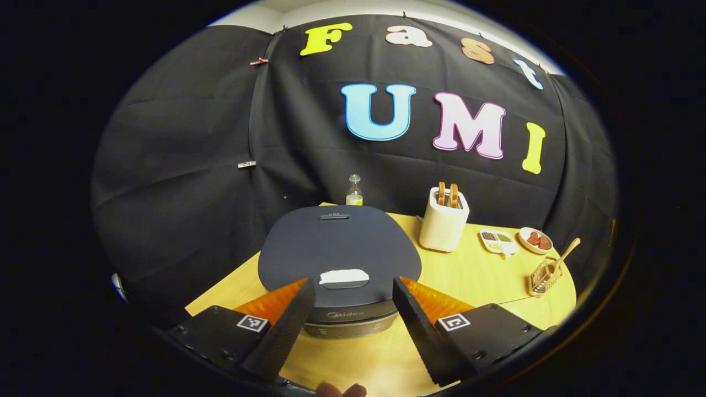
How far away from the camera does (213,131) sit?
0.539m

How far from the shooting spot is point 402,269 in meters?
0.189

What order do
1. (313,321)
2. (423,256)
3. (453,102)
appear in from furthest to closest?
1. (453,102)
2. (423,256)
3. (313,321)

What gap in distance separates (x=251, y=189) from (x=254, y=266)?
0.580m

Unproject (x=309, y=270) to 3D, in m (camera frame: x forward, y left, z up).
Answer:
(0.186, 0.053, -0.090)

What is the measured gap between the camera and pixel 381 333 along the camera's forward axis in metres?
0.241

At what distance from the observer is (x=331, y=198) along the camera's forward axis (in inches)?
32.95

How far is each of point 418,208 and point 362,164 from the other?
338 mm

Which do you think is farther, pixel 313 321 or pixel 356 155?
pixel 356 155

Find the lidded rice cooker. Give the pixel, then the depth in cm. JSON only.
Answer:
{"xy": [338, 259], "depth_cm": 20.4}

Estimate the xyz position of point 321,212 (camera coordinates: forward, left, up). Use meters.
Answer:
(0.314, 0.061, -0.021)

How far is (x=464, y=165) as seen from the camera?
63.4 cm

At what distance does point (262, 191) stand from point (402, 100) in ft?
2.767

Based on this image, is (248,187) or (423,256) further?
(248,187)

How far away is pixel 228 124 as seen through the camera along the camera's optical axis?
0.602 meters

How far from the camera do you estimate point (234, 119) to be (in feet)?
2.063

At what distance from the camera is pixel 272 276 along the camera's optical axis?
0.172m

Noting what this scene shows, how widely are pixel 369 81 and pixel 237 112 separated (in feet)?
2.167
